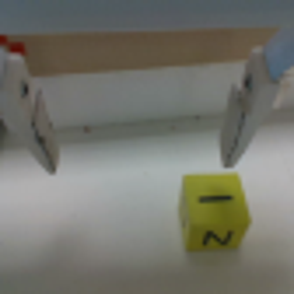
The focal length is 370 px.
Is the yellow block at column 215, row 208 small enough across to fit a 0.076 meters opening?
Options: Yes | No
Yes

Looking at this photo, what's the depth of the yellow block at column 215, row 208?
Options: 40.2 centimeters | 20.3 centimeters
20.3 centimeters

